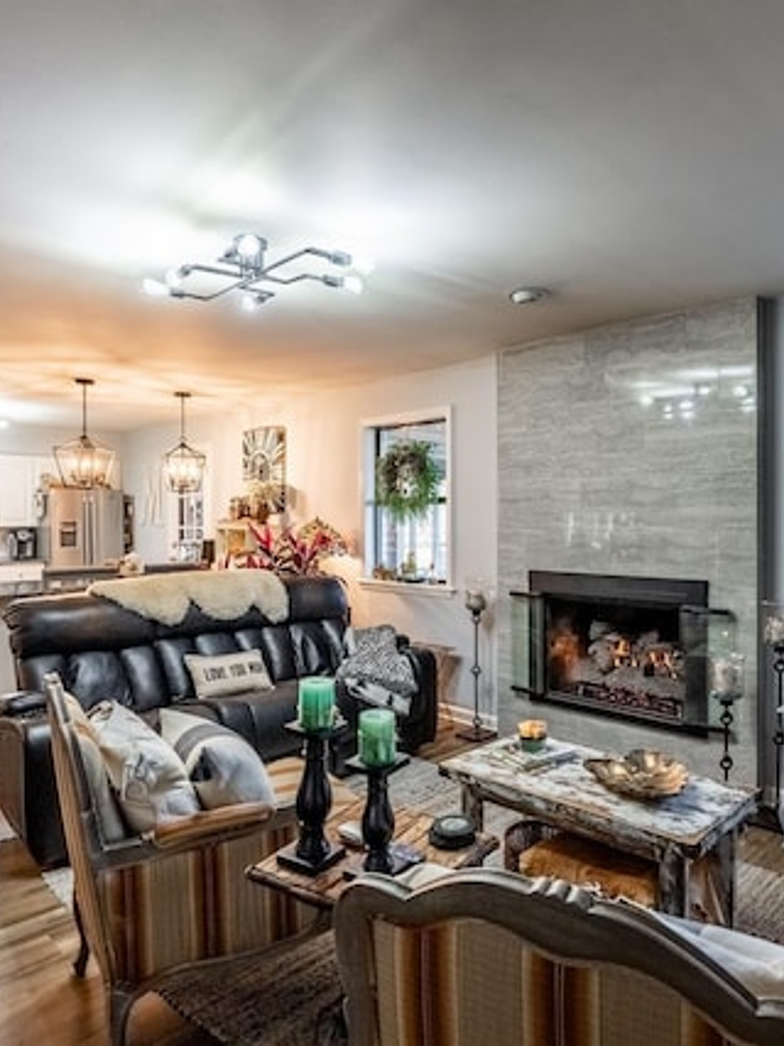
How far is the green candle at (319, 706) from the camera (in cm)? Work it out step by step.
Edges: (316, 676), (316, 730)
True size ≈ 14.3 cm
Apparent size = 730 − 676 = 54 px
Focal length ≈ 750 px
Depth = focal length × true size ÷ apparent size = 750 × 14.3 ÷ 54 = 198.6 cm
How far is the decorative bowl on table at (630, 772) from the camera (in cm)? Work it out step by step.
Edges: (590, 773), (688, 773)
True size ≈ 33.2 cm
Apparent size = 688 − 590 = 98 px
Depth = focal length × true size ÷ apparent size = 750 × 33.2 ÷ 98 = 254.1 cm
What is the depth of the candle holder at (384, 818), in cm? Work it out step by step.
Edges: (379, 763), (392, 875)
True size ≈ 29.7 cm
Apparent size = √((392 − 379)² + (875 − 763)²) = 113 px
Depth = focal length × true size ÷ apparent size = 750 × 29.7 ÷ 113 = 197.1 cm
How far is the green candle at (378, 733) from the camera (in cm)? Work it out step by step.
Edges: (377, 708), (377, 766)
True size ≈ 15.2 cm
Apparent size = 766 − 708 = 58 px
Depth = focal length × true size ÷ apparent size = 750 × 15.2 ÷ 58 = 196.6 cm
